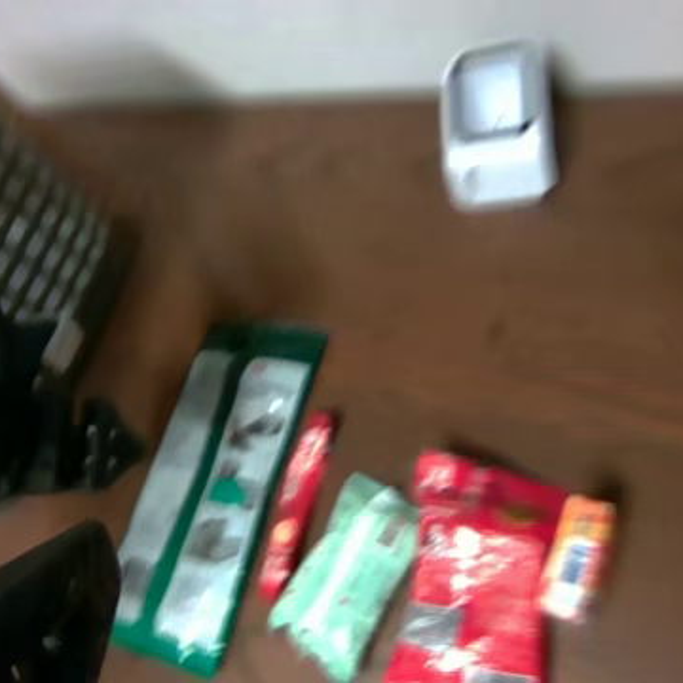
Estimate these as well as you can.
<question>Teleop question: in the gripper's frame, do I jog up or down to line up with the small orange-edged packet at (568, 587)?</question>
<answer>Go down.</answer>
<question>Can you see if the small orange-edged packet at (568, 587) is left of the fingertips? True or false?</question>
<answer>False</answer>
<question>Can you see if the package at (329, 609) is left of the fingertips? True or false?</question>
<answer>True</answer>
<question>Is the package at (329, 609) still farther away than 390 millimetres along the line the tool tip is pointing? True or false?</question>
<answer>False</answer>
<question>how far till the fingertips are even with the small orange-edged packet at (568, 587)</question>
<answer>Still 8.3 inches.</answer>
